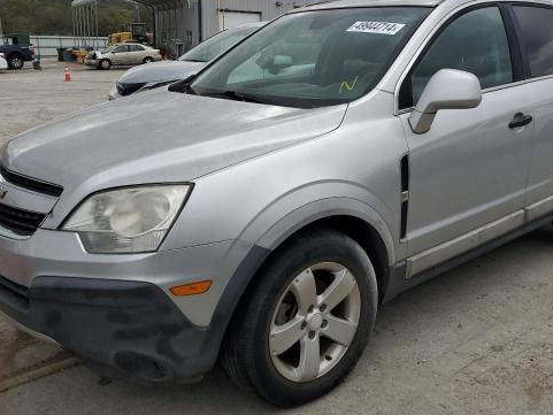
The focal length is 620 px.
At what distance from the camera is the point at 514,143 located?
11.1 feet

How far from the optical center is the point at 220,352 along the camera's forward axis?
2466 mm

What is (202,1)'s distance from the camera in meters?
35.1

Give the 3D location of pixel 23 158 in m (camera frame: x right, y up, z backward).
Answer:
(-1.05, 0.21, -2.64)

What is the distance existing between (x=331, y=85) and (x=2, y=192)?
155cm

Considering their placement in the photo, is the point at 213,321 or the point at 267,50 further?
the point at 267,50

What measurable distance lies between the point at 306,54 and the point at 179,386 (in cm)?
187

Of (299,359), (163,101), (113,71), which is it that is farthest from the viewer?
(113,71)

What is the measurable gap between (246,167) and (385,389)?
1241mm

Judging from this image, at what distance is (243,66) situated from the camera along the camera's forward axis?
3.71 meters

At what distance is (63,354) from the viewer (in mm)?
3172

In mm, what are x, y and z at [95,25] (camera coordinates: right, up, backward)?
(-12692, 12794, -44189)

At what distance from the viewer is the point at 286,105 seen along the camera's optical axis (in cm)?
292

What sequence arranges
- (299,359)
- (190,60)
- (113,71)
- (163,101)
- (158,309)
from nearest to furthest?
(158,309)
(299,359)
(163,101)
(190,60)
(113,71)

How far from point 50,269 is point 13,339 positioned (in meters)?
1.30

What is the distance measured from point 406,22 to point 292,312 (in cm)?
161

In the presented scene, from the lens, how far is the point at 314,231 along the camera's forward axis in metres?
2.54

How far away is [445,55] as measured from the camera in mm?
3158

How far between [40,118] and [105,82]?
12350 mm

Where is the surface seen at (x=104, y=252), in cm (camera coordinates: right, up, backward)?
(-60, -16, -220)

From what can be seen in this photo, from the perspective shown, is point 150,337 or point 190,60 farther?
point 190,60

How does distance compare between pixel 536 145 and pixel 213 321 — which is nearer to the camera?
pixel 213 321

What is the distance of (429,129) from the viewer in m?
2.90
